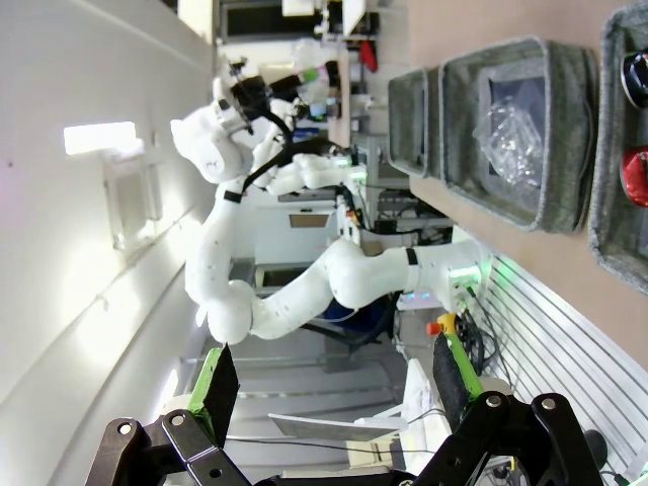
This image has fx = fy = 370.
Input: how far pixel column 486, row 256 from pixel column 126, row 212
Give it in feet. A rough figure will do. Tell me briefly.
Output: 8 feet or so.
Input: Pixel column 55, row 50 — depth in feet? A rough figure will do. Tell me briefly.
Output: Estimated at 5 feet.
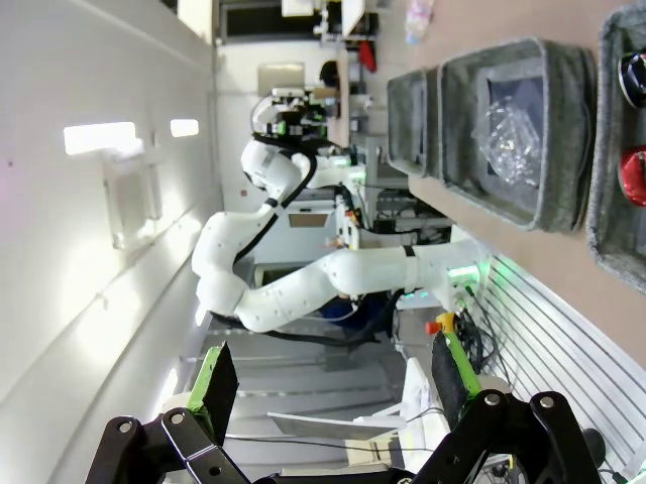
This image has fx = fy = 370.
Input: how far pixel column 337, row 14 from pixel column 217, row 38
Give it in feet. A rough figure will do. Tell me briefly.
Output: 6 feet or so.
Input: Pixel column 80, row 249 — depth in feet? A rough figure will do. Tell me briefly.
Output: Estimated at 7 feet.
